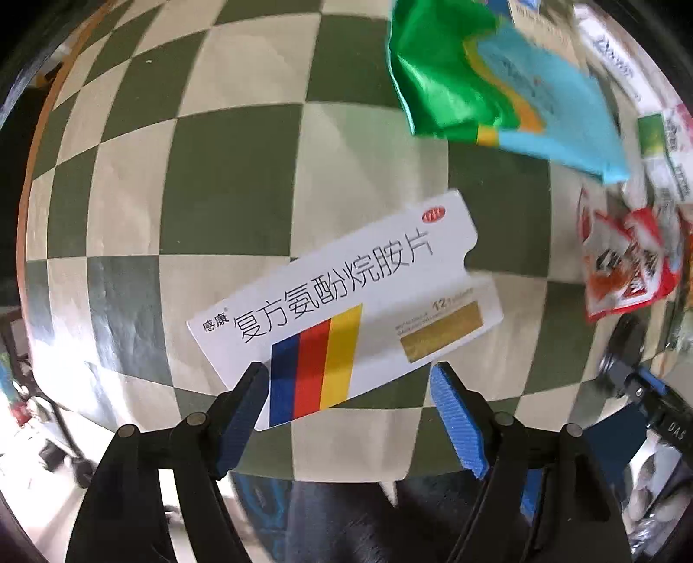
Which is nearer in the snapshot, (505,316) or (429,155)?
(429,155)

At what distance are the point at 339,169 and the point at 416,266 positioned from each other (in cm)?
6.3

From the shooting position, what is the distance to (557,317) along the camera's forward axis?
0.144m

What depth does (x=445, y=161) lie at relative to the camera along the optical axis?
12.2 cm

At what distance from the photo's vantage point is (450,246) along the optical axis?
13.2 cm

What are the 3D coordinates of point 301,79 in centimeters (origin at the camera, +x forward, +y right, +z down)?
(10.8, -2.5, -11.7)

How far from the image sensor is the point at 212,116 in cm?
10.9

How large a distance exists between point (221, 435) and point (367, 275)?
0.097 meters

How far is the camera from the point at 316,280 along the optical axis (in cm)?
13.1

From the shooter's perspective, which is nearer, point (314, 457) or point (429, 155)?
point (429, 155)

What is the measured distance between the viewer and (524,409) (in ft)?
0.515

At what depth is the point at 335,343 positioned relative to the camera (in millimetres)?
138

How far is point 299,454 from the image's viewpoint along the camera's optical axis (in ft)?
0.503

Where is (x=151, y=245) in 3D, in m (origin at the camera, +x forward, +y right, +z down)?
(0.122, -0.115, -0.028)

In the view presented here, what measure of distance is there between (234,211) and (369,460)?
17.7 cm

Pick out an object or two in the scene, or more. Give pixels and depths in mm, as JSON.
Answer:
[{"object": "flat white medicine box", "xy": [347, 303], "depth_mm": 135}]

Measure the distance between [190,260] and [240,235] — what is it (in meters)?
0.033
